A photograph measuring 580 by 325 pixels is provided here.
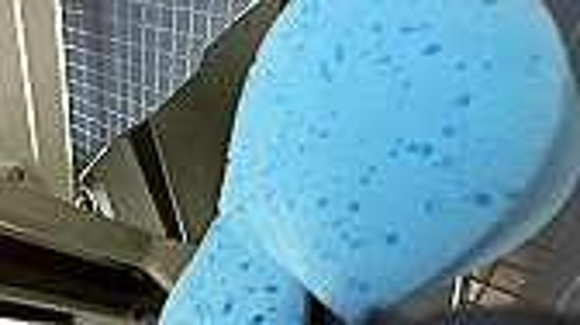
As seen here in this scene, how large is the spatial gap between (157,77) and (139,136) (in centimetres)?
34.5

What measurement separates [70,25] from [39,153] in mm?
417

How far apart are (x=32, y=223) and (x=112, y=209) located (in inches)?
12.67

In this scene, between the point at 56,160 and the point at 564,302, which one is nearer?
the point at 564,302

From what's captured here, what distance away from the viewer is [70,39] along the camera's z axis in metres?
0.900

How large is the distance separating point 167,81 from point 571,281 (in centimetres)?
90.0

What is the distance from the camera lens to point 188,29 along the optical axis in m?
0.693

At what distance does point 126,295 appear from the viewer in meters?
0.264

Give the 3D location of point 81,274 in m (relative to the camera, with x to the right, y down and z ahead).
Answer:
(-0.168, 0.092, 0.250)

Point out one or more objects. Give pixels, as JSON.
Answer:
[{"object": "sponge", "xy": [388, 146]}]

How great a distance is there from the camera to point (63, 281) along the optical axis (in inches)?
9.38

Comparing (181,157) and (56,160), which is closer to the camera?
(181,157)

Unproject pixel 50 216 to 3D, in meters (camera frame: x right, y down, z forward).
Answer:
(-0.176, 0.039, 0.228)

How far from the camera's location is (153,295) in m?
0.279

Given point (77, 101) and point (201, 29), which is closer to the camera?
point (201, 29)

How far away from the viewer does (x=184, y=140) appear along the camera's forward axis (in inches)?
17.74

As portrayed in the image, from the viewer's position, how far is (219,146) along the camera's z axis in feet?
1.333

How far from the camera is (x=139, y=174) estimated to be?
476 millimetres
